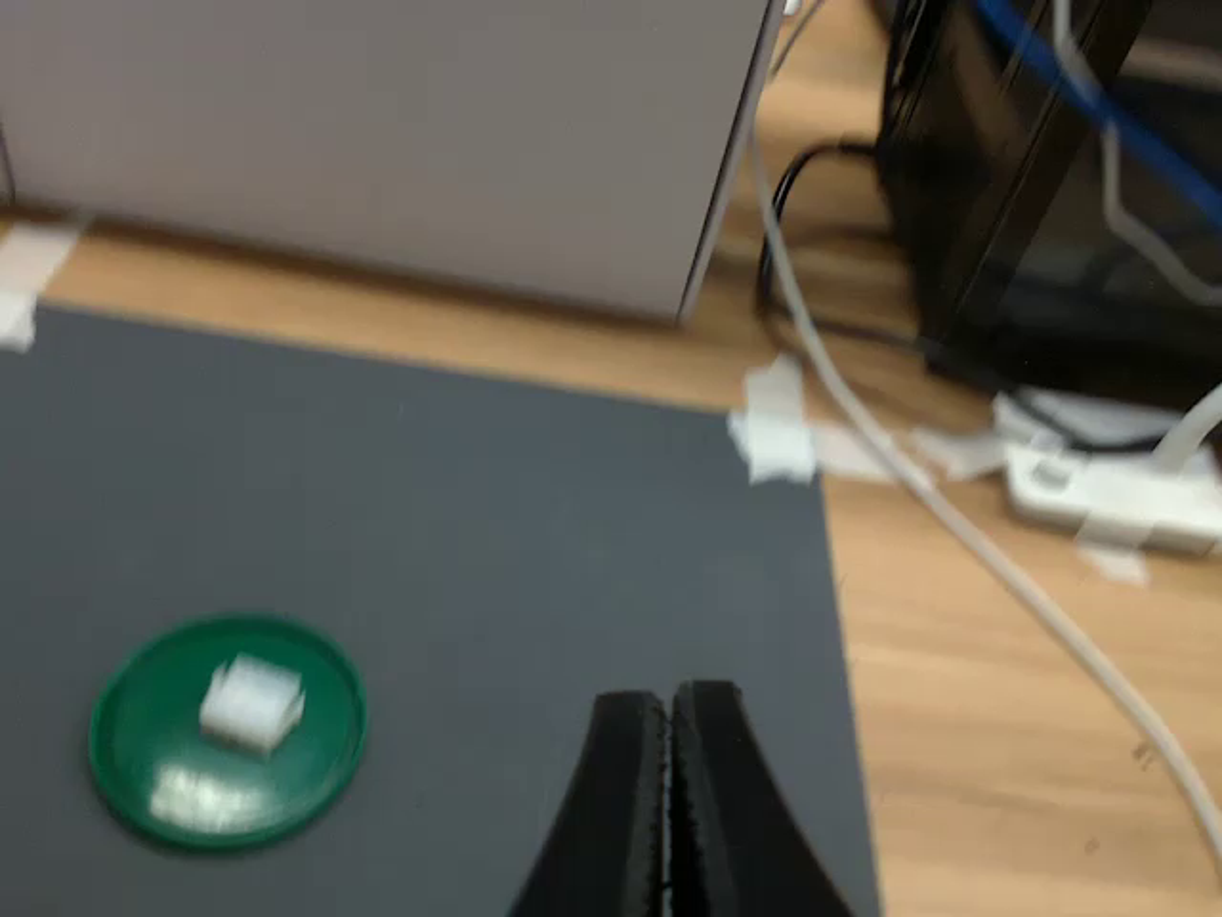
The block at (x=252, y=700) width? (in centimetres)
roughly 3.2 cm
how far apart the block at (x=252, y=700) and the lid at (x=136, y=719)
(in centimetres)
roughly 3.7 cm
